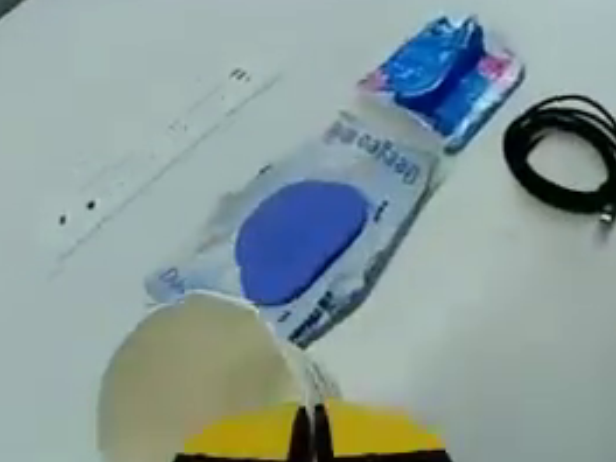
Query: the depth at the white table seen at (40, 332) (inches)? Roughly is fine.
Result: 14 in, roughly.
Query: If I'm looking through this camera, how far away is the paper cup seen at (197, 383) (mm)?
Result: The camera is 147 mm from the paper cup seen at (197, 383).
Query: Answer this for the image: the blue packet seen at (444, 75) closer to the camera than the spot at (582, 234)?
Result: No.
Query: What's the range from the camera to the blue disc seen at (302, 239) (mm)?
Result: 352 mm or so.
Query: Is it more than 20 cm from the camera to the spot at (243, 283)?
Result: Yes.
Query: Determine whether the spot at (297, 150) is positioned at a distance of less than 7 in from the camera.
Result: No.
